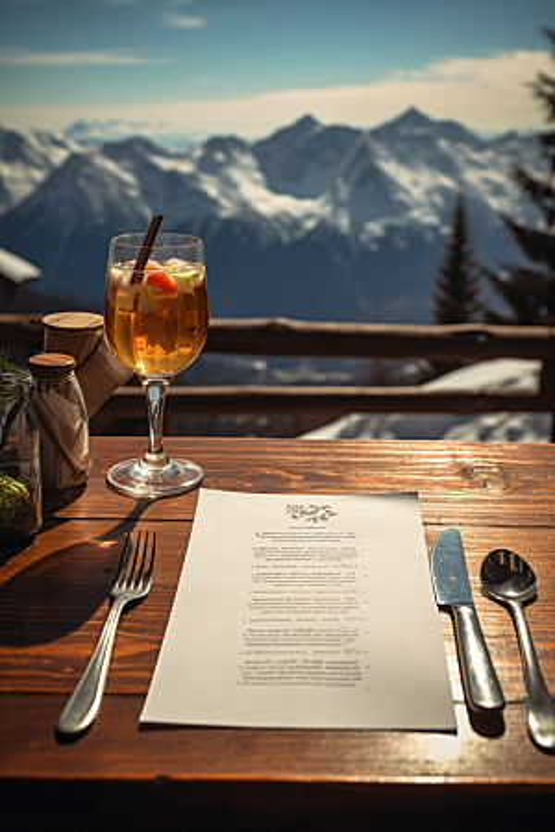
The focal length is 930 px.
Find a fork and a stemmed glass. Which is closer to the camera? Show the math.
Fork: pixel (102, 651), depth ≈ 64.0 cm
Stemmed glass: pixel (156, 341), depth ≈ 87.1 cm
Depths: 64.0 < 87.1
Closer to the camera: fork
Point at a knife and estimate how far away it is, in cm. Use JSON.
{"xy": [465, 622], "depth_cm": 67.7}
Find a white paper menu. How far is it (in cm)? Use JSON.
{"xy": [304, 618], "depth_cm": 68.1}
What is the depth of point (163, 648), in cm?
65.3
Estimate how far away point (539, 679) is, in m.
0.618
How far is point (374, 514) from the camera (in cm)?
84.9
